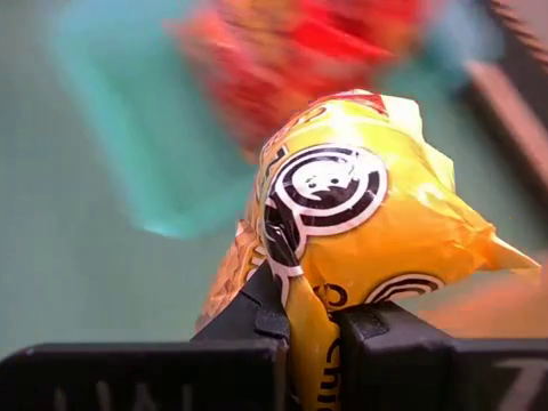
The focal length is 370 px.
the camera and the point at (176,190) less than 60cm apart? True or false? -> True.
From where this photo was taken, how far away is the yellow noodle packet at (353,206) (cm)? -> Looks like 7.2cm.
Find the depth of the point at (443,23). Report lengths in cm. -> It's 26.7cm away.
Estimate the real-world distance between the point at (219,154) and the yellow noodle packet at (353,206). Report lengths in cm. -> I'd say 24.6cm.
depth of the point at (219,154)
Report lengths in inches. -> 12.1in from the camera.
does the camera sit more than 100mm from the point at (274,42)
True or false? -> True.
